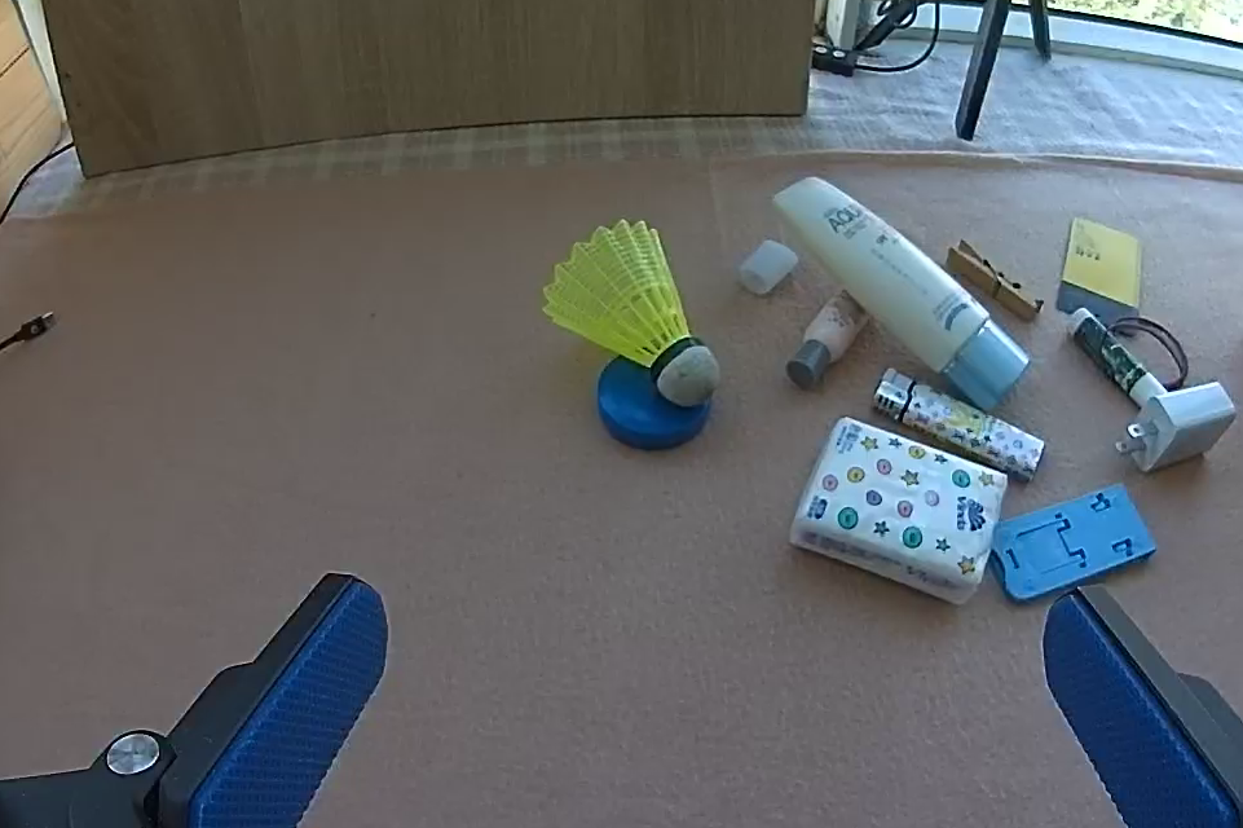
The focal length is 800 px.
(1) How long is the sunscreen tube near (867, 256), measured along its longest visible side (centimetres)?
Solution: 14.3
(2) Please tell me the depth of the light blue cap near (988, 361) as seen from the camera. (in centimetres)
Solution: 34.7
